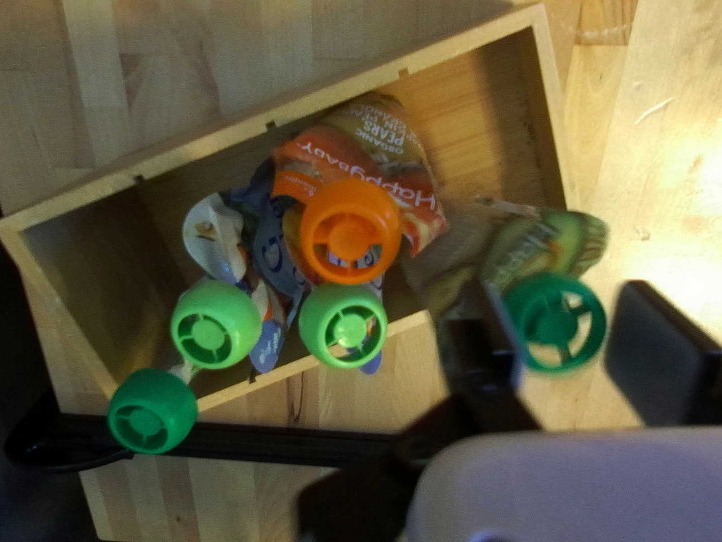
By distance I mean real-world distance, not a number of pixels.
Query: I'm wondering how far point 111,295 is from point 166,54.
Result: 5.6 inches
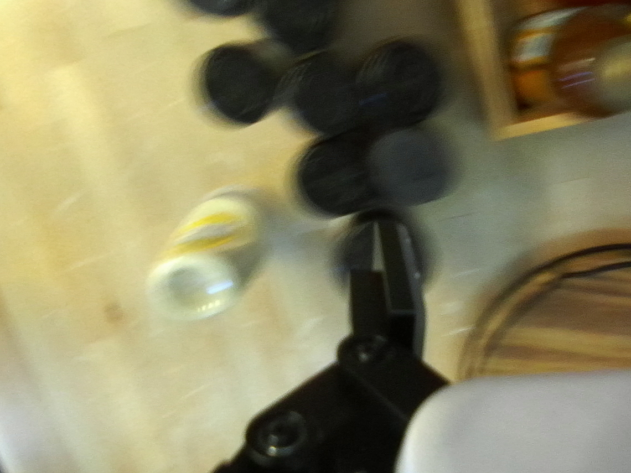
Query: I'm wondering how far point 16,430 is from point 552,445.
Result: 22.4 inches
